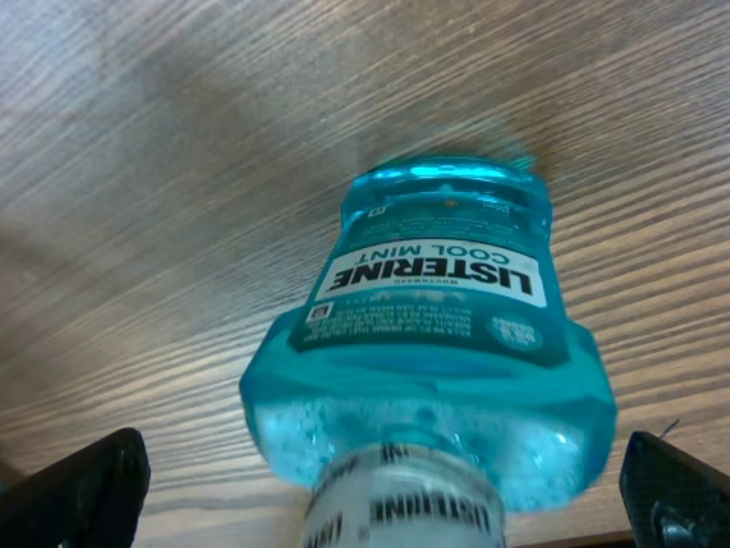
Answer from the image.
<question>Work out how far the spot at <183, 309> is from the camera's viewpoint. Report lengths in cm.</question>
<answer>26.6cm</answer>
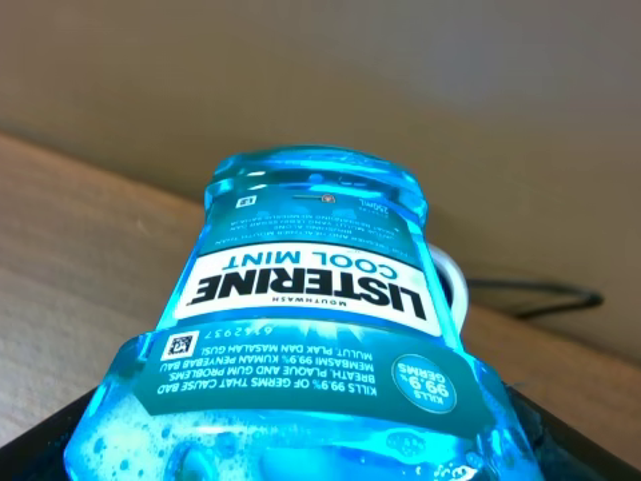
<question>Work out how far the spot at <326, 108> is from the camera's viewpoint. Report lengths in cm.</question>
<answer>23.3cm</answer>
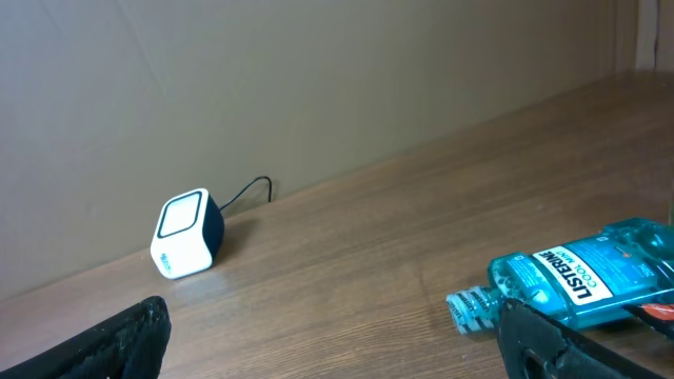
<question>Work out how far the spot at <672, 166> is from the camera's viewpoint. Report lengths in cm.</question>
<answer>35.3cm</answer>
